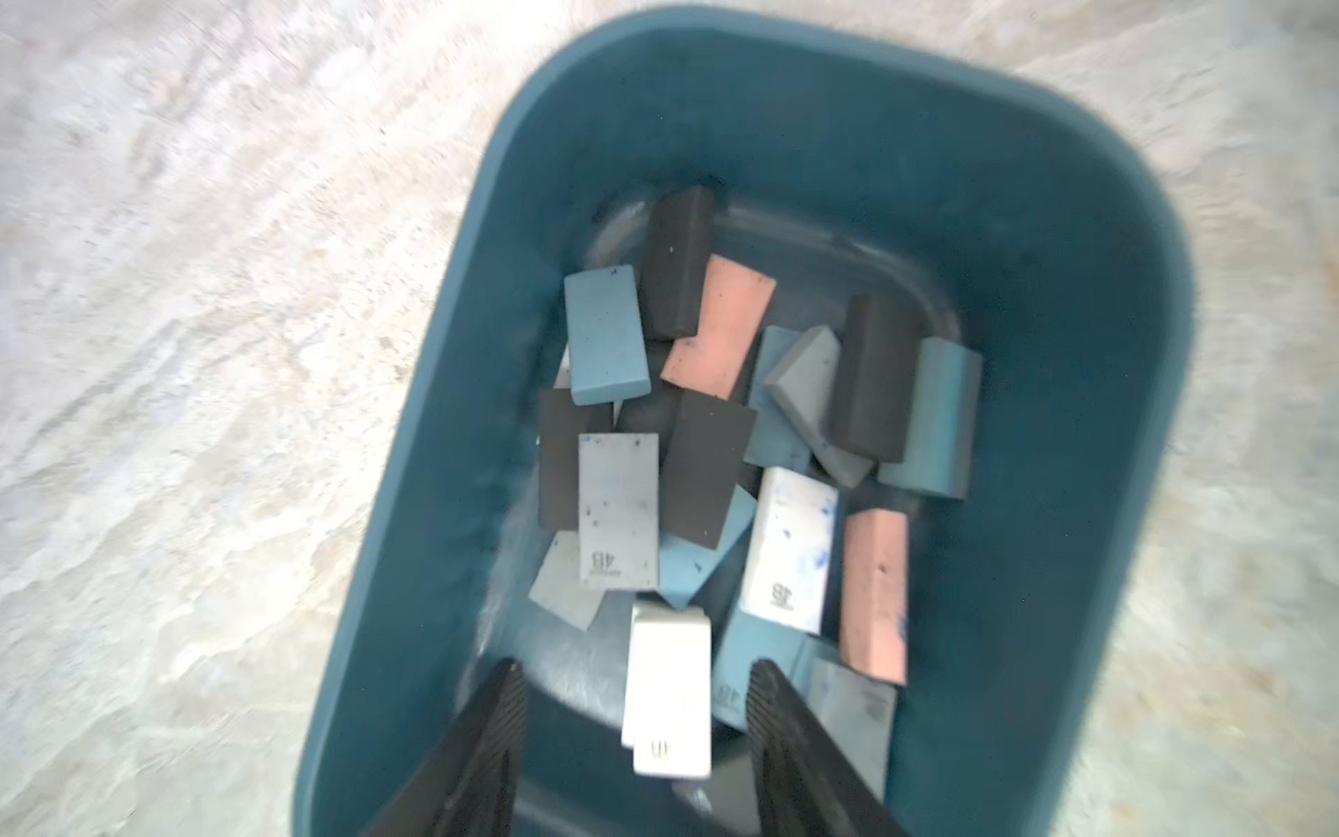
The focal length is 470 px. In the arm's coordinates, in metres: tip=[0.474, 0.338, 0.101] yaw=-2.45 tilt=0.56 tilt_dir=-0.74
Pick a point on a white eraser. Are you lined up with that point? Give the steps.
White eraser: pixel (671, 695)
Spot straight below the gripper: (658, 598)
Error right in the image ≈ 0.005 m
Error up in the image ≈ -0.026 m
Image right, in the arm's axes = (cos(yaw), sin(yaw)) = (cos(-2.45), sin(-2.45)) = (-0.770, -0.638)
Image up, in the arm's axes = (-sin(yaw), cos(yaw)) = (0.638, -0.770)
Move = error right · image right + error up · image up = 0.005 · (-0.770, -0.638) + (-0.026) · (0.638, -0.770) = (-0.020, 0.017) m
New position = tip + move = (0.474, 0.338) + (-0.020, 0.017) = (0.454, 0.355) m
Distance to move = √((-0.020)² + 0.017²) = 0.026 m
Lined up (within 0.02 m)? 0.026 ≥ 0.02, so no
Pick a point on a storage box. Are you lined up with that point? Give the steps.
Storage box: pixel (1086, 363)
Spot straight below the gripper: (658, 598)
Error right in the image ≈ 0.107 m
Error up in the image ≈ 0.066 m
Image right, in the arm's axes = (cos(yaw), sin(yaw)) = (cos(-2.45), sin(-2.45)) = (-0.770, -0.638)
Image up, in the arm's axes = (-sin(yaw), cos(yaw)) = (0.638, -0.770)
Move = error right · image right + error up · image up = 0.107 · (-0.770, -0.638) + 0.066 · (0.638, -0.770) = (-0.040, -0.119) m
New position = tip + move = (0.474, 0.338) + (-0.040, -0.119) = (0.434, 0.219) m
Distance to move = √((-0.040)² + (-0.119)²) = 0.126 m
Lined up (within 0.02 m)? 0.126 ≥ 0.02, so no
